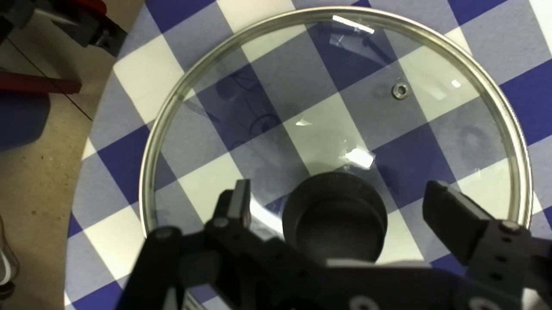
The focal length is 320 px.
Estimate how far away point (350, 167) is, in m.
0.204
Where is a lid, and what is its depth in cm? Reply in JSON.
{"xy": [338, 89], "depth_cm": 19.6}
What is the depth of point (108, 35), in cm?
24.1
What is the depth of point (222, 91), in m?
0.200
